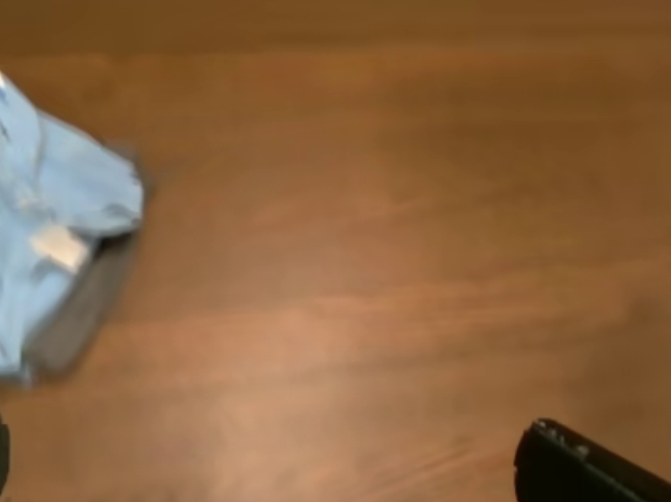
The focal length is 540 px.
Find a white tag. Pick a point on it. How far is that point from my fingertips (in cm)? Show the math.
Where the fingertips would meet: at (260, 437), depth ≈ 9.5 cm
White tag: at (58, 246), depth ≈ 46.2 cm
Forward = object depth - fingertip depth = 46.2 - 9.5 = 36.7 cm
Right of the fingertips ≈ -17.7 cm
Down from the fingertips ≈ -3.5 cm
Distance = sqrt(forward^2 + right^2 + down^2) = sqrt(36.7^2 + (-17.7)^2 + (-3.5)^2) = 40.9 cm
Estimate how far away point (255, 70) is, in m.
0.712
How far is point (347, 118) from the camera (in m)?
0.694
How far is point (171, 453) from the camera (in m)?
0.503
